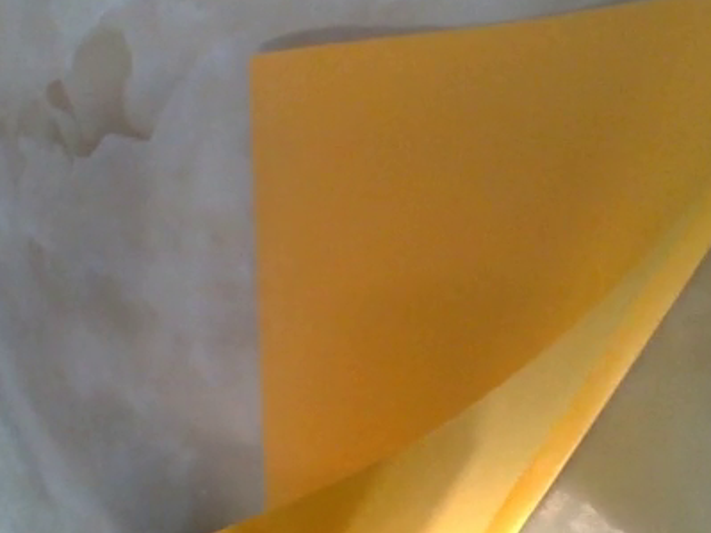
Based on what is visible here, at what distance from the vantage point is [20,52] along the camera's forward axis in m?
0.18

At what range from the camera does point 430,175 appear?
0.358ft

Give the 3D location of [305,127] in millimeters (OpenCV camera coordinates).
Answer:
(-9, -24, 124)

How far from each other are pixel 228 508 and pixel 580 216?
0.341ft

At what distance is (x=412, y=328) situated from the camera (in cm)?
11.5

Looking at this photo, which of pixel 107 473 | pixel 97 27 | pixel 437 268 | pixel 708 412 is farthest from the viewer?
pixel 107 473

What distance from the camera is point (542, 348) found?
10.2 cm

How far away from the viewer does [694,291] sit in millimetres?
89

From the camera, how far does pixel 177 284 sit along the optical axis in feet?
0.51

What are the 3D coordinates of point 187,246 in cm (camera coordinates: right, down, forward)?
(-3.6, -0.4, 15.1)

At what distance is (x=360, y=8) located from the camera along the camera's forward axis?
0.11 meters

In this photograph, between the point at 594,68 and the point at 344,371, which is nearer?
the point at 594,68

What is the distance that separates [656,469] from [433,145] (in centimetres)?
5.5

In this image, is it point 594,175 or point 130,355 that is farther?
point 130,355

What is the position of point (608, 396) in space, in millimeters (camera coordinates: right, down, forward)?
(34, 18, 97)

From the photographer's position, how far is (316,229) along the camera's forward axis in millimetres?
126

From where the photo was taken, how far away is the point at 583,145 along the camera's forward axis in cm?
9.4

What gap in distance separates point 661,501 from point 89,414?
15.2cm

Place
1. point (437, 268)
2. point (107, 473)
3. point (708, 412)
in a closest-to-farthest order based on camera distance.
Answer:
point (708, 412) → point (437, 268) → point (107, 473)

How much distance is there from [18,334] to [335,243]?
0.462ft

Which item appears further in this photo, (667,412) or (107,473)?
(107,473)

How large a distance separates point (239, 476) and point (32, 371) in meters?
0.10
